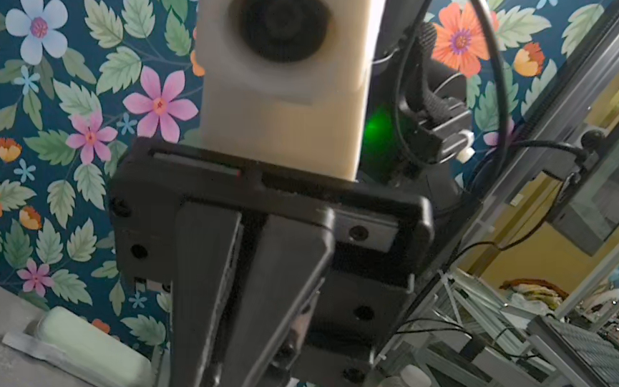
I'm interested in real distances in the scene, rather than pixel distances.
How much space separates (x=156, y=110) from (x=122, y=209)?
0.543 meters

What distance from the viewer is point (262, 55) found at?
11.6 centimetres

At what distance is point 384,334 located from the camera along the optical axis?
0.181 metres

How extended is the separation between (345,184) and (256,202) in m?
0.031

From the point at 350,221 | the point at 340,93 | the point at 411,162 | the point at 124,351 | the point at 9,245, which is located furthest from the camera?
the point at 9,245

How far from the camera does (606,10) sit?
0.730m

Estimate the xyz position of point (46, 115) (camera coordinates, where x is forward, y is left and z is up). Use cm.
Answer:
(64.3, 37.5, 11.0)

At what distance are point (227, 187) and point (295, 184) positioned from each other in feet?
0.078

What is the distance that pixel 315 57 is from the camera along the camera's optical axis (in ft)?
0.378

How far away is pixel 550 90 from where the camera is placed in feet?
2.419

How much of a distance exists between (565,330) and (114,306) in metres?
0.599

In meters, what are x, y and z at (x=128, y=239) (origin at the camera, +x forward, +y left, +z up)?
(0.162, 0.064, -0.015)

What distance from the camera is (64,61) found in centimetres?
63.2

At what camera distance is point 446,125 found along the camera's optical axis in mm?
286

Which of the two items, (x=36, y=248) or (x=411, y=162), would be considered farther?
(x=36, y=248)

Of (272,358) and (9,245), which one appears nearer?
(272,358)

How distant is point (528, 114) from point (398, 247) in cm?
63.1

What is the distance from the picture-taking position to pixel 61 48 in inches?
24.70

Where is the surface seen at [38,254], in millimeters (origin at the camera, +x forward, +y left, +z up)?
(686, 430, -85)

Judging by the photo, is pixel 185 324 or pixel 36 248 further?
pixel 36 248

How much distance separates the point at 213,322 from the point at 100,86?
610mm

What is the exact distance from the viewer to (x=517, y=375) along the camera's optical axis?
2.473 feet

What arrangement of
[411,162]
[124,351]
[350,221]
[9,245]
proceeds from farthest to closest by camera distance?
[9,245] → [124,351] → [411,162] → [350,221]
